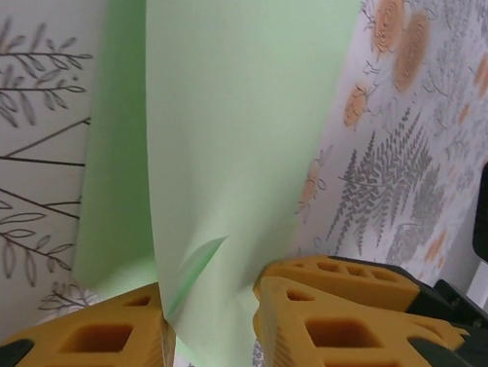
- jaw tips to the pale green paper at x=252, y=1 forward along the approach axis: 4.1 cm
